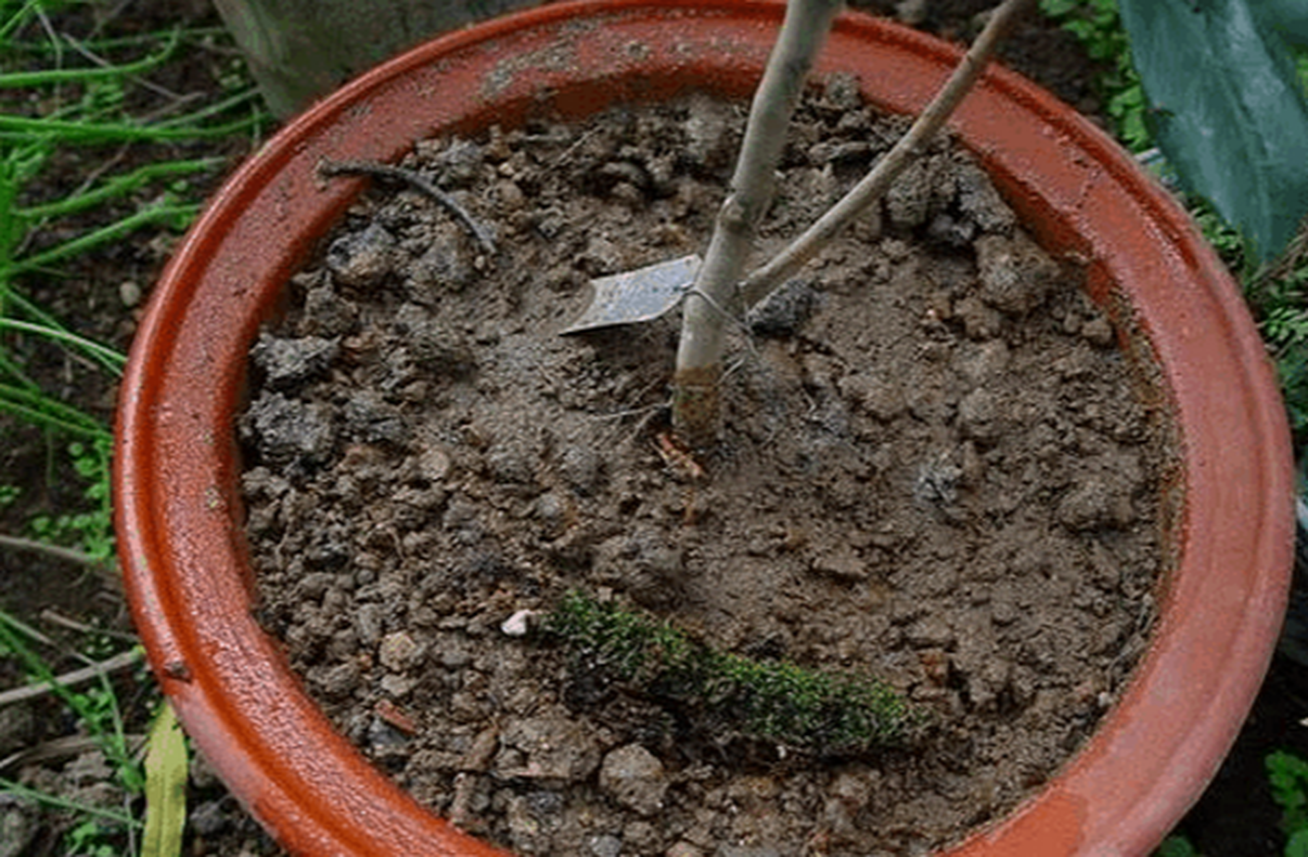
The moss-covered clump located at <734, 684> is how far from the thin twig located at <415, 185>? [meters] 0.200 m
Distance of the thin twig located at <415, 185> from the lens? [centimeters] 84.8 cm
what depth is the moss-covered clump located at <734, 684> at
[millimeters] 763 mm
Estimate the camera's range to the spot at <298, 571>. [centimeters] 78.6 cm
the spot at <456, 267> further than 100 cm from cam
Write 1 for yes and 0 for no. 0
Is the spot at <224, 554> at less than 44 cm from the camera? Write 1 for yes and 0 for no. 0
